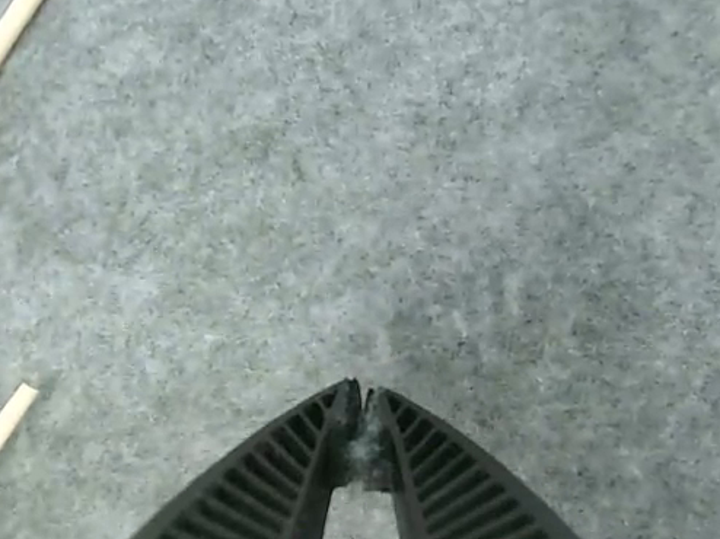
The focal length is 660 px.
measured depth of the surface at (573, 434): 6 inches
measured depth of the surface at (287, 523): 4 inches
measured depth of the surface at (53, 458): 7 inches
